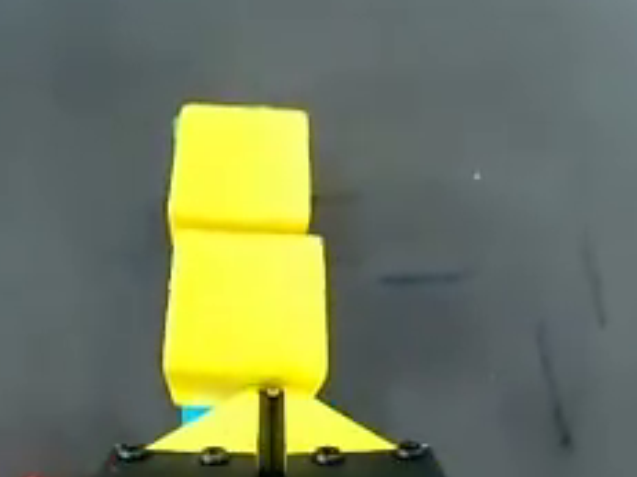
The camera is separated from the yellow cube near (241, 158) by 0.13 m.
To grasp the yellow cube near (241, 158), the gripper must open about 0.03 m.
